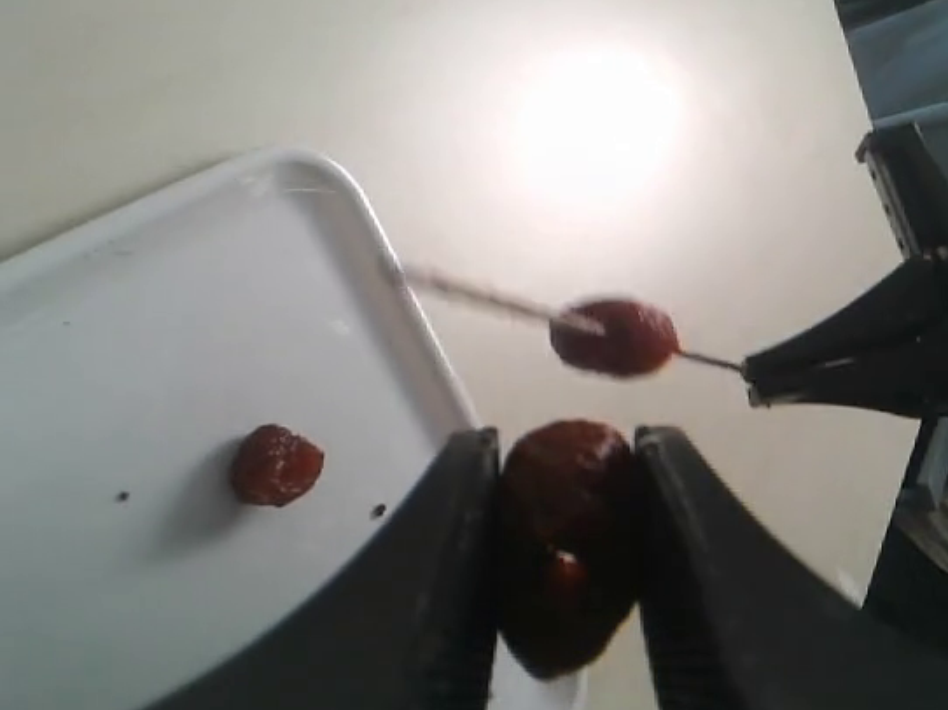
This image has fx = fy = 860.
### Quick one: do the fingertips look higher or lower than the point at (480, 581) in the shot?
The fingertips are higher in the shot.

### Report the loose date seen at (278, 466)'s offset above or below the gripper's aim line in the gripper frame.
Move the gripper 7.4 cm down.

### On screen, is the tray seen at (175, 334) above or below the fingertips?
In the photo, the tray seen at (175, 334) is above the fingertips.

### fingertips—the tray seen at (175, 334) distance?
That's about 17.7 cm.

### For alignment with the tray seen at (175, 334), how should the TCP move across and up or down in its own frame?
You'd move 11.3 cm left and 3.8 cm down.

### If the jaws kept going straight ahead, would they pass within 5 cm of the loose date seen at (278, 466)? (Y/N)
N

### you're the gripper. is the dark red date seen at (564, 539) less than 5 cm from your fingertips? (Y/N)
Y

